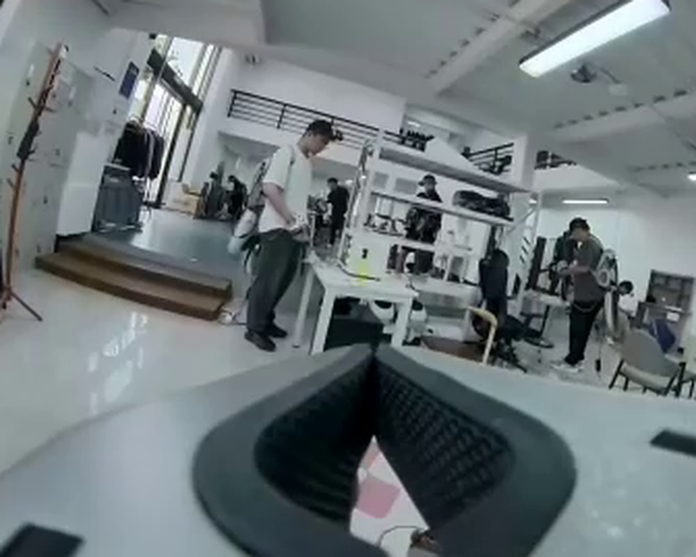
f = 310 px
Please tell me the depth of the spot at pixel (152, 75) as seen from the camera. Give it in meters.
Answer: Close to 3.881 m.
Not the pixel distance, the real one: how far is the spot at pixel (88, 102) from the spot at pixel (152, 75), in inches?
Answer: It comes to 93.0 in.
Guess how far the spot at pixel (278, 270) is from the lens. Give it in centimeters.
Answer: 231.1 cm from the camera.
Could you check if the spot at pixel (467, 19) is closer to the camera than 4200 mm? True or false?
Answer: True.
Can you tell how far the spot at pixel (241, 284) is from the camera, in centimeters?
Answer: Maybe 353.3 cm.
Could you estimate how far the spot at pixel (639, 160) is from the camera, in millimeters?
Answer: 3363 mm.
